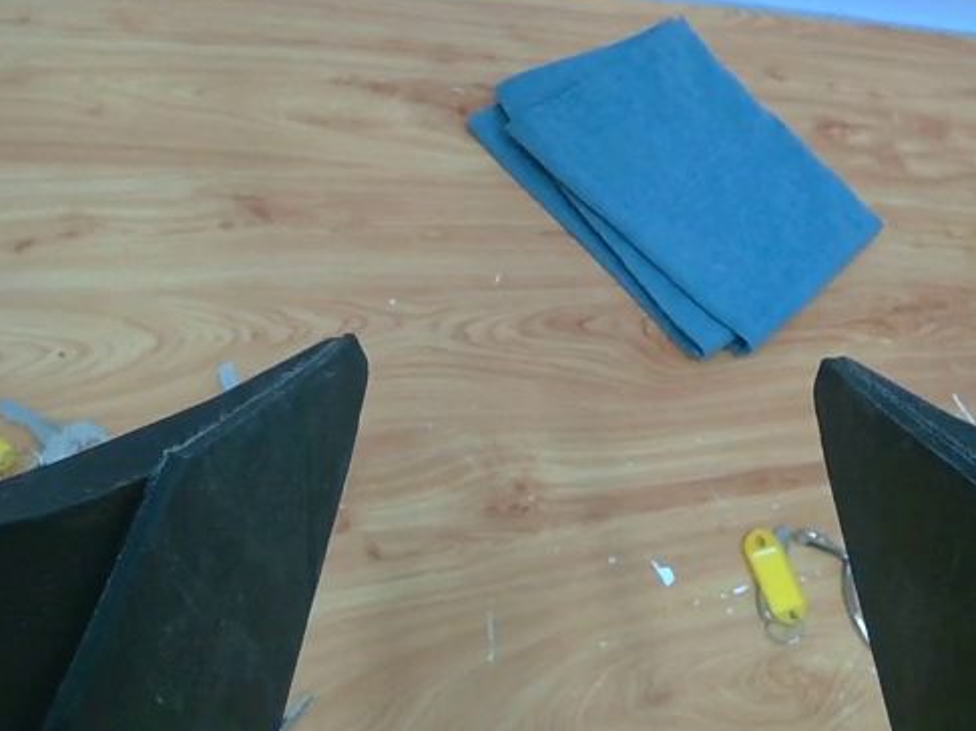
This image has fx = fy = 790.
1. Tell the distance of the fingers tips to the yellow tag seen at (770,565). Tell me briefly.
The gap is 31.0 cm.
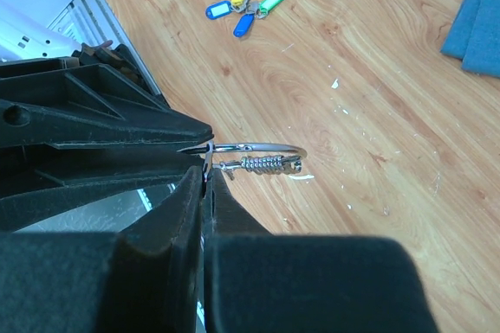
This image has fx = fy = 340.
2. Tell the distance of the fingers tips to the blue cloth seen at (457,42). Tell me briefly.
The gap is 40.3 cm.
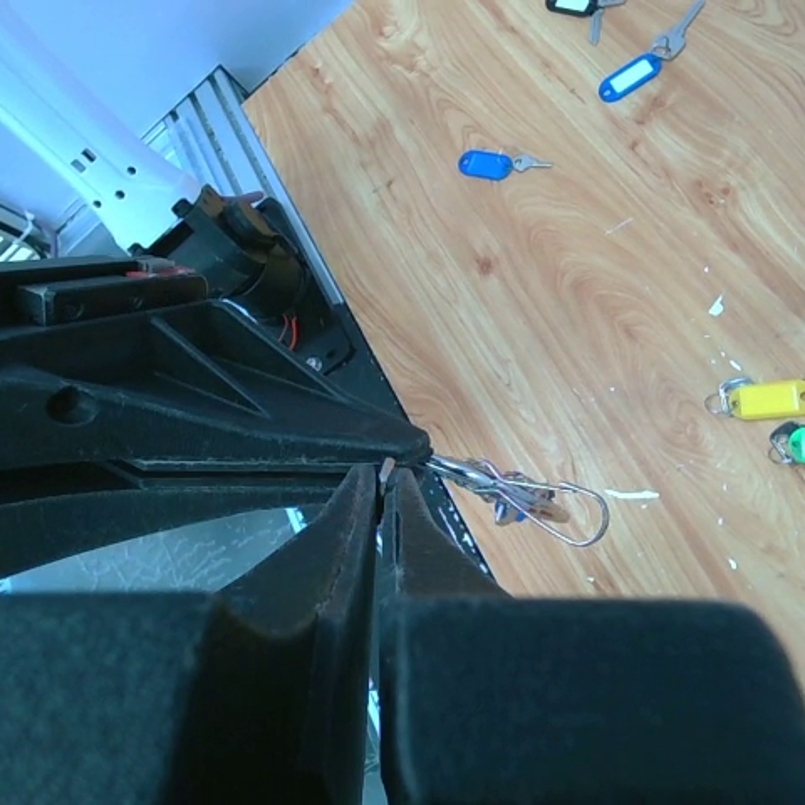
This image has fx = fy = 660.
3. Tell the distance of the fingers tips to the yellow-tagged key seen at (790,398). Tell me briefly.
The gap is 34.7 cm.
